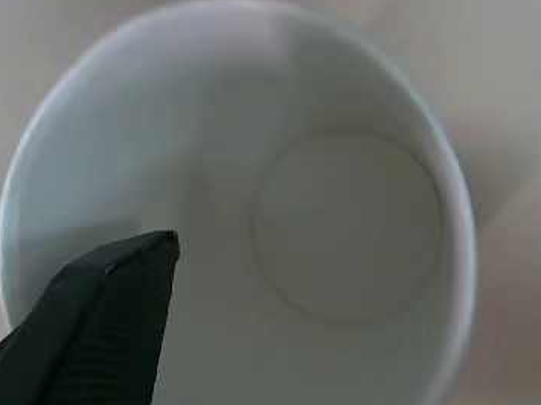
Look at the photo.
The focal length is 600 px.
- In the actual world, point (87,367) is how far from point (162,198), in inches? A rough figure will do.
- About 2 in.
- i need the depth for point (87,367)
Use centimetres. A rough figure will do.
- About 7 cm from the camera.
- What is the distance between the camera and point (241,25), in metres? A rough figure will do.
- Approximately 0.10 m.
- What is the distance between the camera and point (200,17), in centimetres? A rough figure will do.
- 9 cm.
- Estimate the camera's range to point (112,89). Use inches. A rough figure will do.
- It's roughly 4 in from the lens.
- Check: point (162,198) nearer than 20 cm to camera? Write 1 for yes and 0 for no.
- 1
